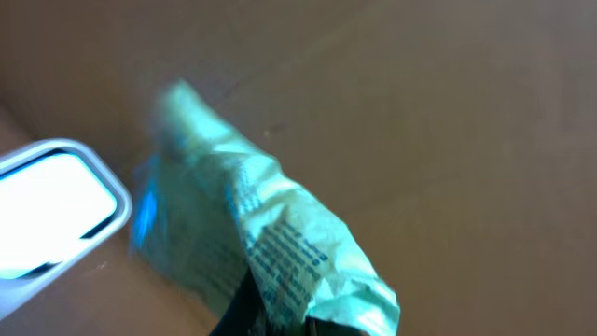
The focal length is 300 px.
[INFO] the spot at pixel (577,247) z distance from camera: 247 mm
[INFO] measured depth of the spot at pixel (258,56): 241 mm
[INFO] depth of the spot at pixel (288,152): 271 mm
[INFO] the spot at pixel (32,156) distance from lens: 222 mm
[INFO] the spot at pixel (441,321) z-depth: 314 mm
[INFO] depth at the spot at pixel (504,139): 223 mm
